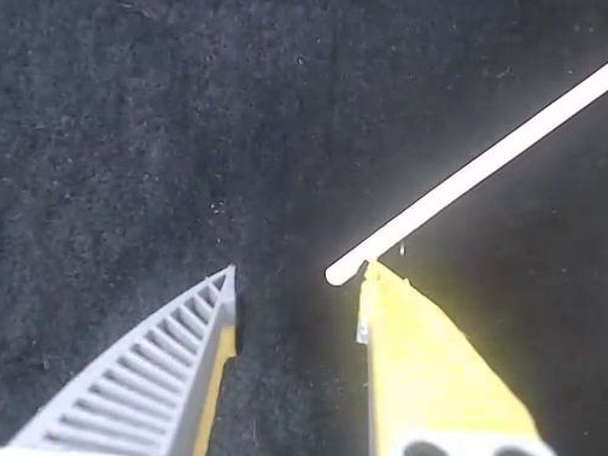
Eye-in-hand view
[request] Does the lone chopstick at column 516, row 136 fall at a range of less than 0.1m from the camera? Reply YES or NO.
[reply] NO
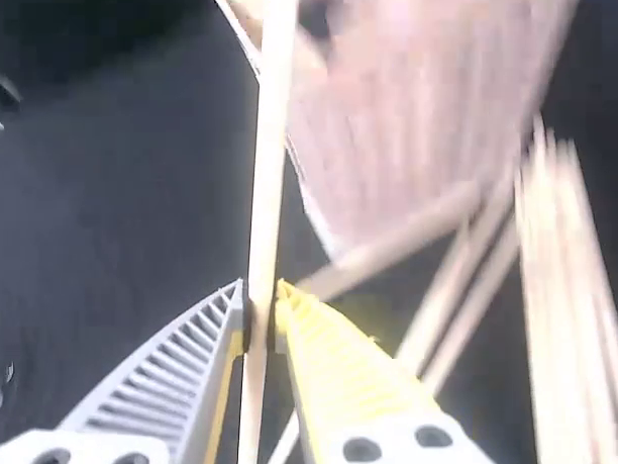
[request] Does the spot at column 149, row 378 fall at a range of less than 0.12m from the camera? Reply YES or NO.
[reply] YES
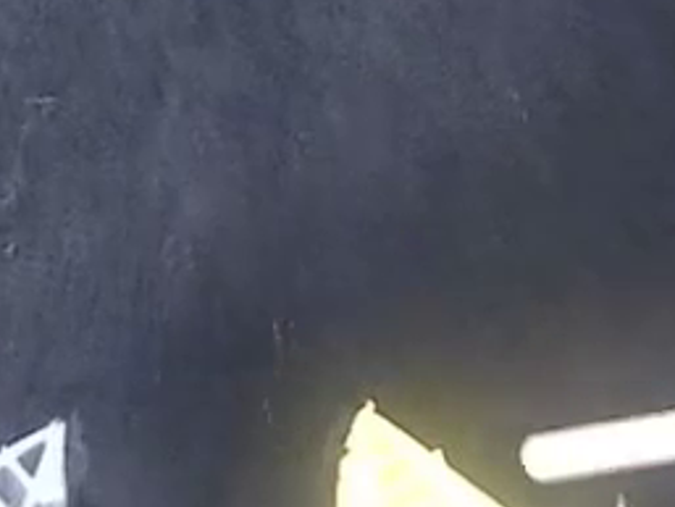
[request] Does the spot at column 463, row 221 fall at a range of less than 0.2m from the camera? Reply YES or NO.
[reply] YES
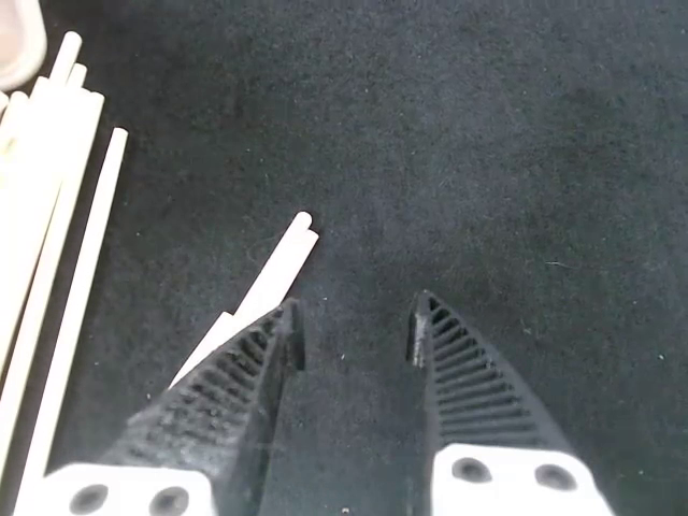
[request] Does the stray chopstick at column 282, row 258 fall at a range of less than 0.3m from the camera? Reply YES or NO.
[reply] YES
